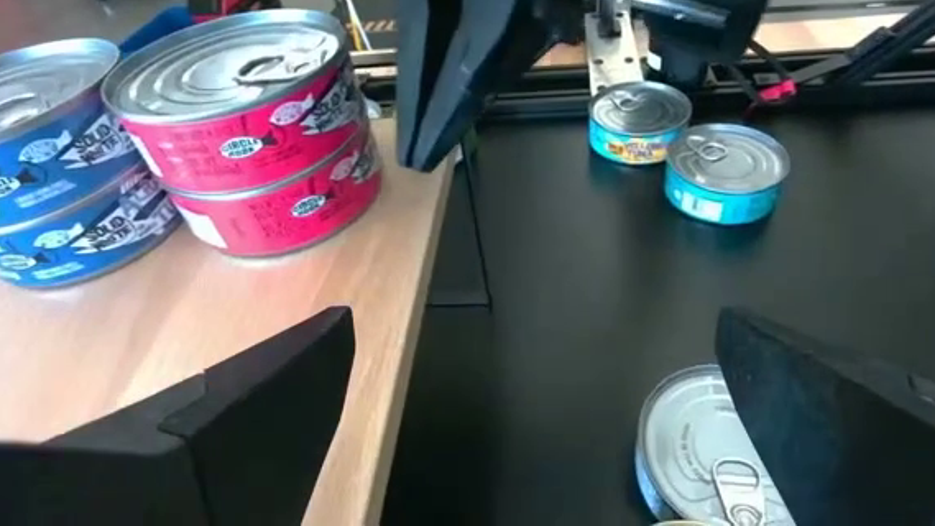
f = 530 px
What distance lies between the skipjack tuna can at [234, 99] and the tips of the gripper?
12.5 centimetres.
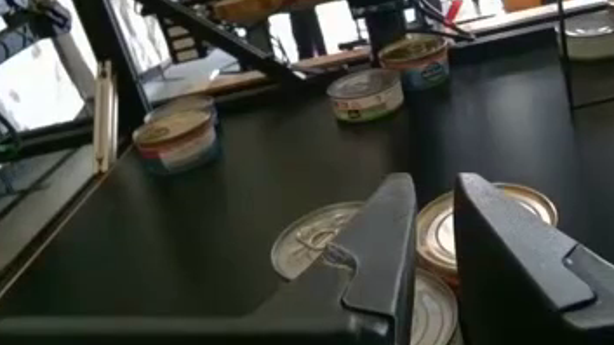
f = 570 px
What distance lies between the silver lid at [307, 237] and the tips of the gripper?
30.1 centimetres.
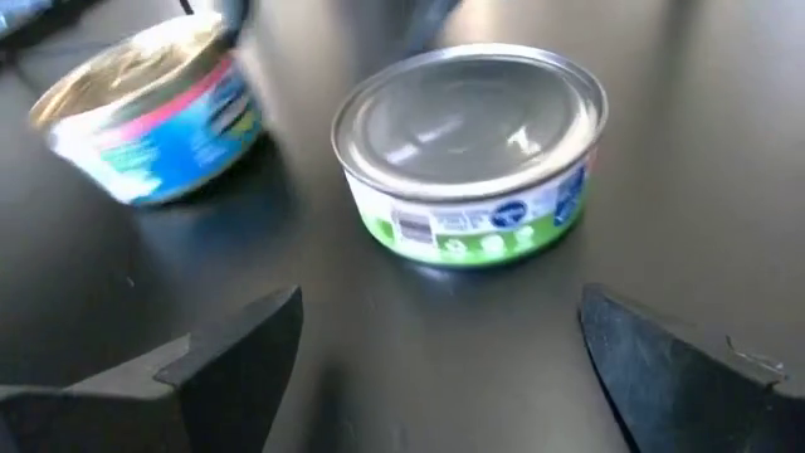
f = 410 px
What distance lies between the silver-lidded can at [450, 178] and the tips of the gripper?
3.3 centimetres.
